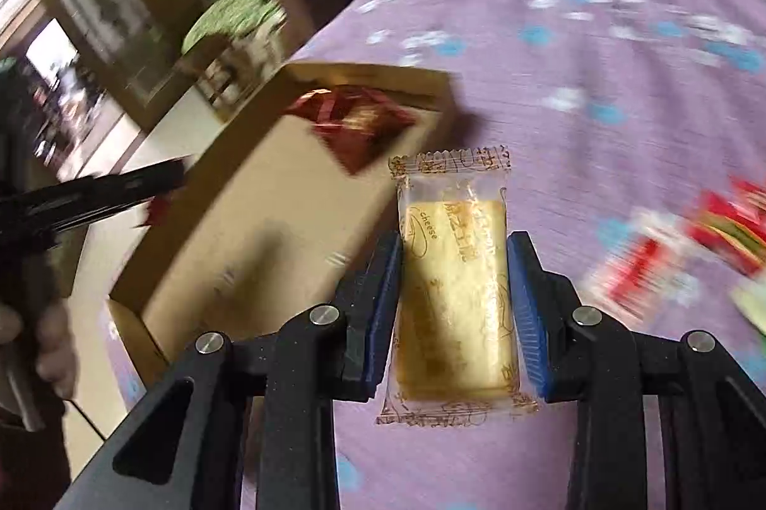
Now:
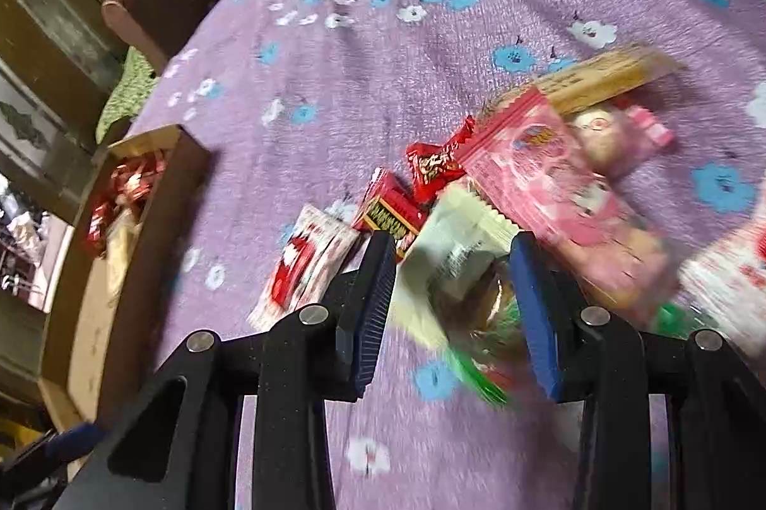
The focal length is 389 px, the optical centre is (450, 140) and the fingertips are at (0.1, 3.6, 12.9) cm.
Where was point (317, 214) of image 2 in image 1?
[652, 217]
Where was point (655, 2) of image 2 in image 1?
out of view
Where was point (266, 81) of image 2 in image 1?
[539, 62]
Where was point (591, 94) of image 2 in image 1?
out of view
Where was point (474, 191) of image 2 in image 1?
out of view
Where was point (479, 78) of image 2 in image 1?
out of view
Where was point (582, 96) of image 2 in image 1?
out of view
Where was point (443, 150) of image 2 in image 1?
out of view
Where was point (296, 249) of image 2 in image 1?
[644, 246]
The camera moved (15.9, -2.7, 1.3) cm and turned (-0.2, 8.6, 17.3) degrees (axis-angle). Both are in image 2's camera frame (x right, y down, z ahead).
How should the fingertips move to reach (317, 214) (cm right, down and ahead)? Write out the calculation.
In image 1: (652, 217)
Lens distortion: too large to triangulate
Depth by eye ~ 18.5 cm
Right of the camera ~ -6.7 cm
Down from the camera ~ 3.7 cm
From the fingertips = (right, down, depth) - fingertips = (-6.7, 3.7, 18.5) - (0.1, 3.6, 12.9) = (-6.8, 0.1, 5.6) cm
Between the fingers? no
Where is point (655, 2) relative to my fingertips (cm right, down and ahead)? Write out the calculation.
In image 1: out of view, so can't triangulate
Depth by eye ~ 18.1 cm
Right of the camera ~ 11.2 cm
Down from the camera ~ -7.5 cm
From the fingertips = (right, down, depth) - fingertips = (11.2, -7.5, 18.1) - (0.1, 3.6, 12.9) = (11.1, -11.1, 5.2) cm
Between the fingers? no
